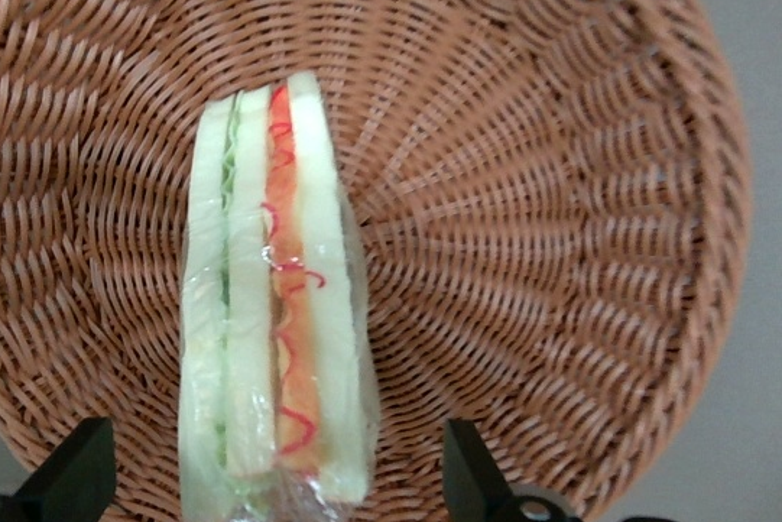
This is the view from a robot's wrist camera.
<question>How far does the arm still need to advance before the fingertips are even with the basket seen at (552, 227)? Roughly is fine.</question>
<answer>8 centimeters</answer>
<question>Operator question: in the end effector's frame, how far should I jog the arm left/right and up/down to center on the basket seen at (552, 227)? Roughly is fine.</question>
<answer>right by 11 centimeters, then up by 5 centimeters</answer>
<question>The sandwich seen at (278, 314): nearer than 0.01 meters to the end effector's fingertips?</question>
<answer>no</answer>
